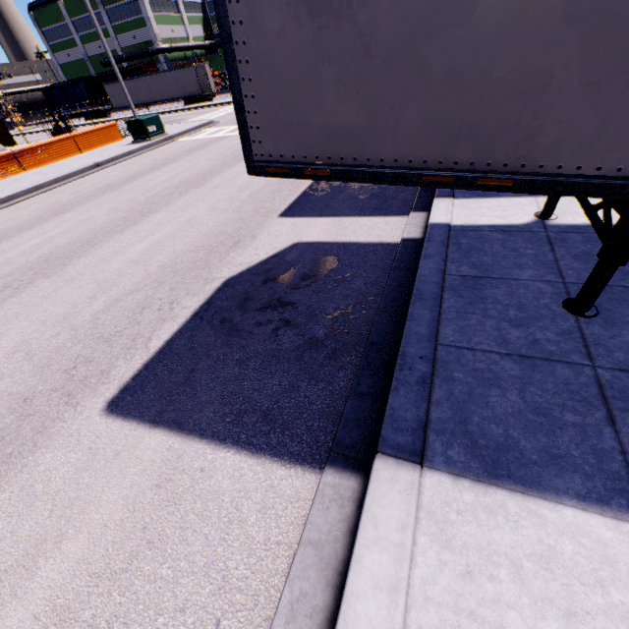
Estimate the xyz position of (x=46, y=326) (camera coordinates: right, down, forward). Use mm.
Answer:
(-4205, 193, 4938)

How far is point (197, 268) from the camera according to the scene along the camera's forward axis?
5676mm

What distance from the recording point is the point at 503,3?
1.93 meters

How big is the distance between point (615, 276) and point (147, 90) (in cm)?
5016

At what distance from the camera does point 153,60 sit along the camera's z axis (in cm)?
5116

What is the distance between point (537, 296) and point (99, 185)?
1471 cm

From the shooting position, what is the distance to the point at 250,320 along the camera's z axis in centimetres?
428

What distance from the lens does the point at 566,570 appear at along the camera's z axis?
5.67 feet

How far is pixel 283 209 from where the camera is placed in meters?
7.27

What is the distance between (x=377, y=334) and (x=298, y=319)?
43.0 inches

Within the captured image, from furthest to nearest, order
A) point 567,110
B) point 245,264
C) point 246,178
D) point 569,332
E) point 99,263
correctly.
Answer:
1. point 246,178
2. point 99,263
3. point 245,264
4. point 569,332
5. point 567,110

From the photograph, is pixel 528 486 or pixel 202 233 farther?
pixel 202 233

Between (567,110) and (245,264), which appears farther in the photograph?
(245,264)

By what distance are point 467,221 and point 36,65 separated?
112 meters

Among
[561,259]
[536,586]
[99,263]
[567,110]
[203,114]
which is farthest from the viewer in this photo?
[203,114]

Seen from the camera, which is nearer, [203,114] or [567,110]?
[567,110]

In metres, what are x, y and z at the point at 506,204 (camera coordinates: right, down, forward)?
(3.17, -1.81, 5.20)

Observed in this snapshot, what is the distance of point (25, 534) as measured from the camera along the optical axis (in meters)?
2.57

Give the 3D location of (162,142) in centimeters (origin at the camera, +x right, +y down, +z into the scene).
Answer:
(-865, -977, 1792)

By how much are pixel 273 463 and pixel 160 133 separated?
21.5 m

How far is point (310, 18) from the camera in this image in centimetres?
229

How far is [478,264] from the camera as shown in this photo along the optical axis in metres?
4.03

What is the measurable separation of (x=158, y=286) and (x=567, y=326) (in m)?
5.66
